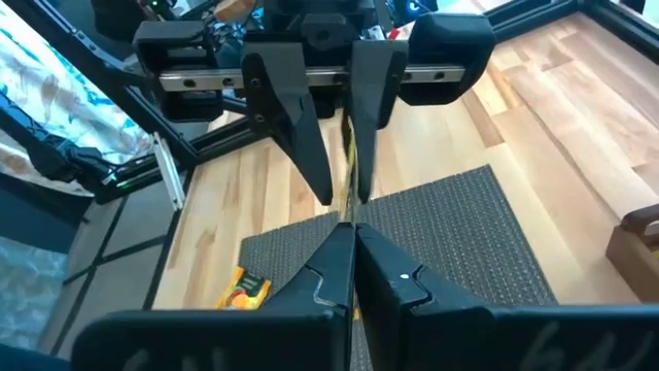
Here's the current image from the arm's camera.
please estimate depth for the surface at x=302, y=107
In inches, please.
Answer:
about 6.2 inches
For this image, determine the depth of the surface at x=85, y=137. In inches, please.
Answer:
about 98.9 inches
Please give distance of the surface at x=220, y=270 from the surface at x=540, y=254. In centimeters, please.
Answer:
about 39.8 centimeters
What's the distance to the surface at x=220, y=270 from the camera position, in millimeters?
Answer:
about 485 millimeters
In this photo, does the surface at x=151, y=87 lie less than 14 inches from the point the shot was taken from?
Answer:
yes
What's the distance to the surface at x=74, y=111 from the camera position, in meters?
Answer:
about 2.446 meters
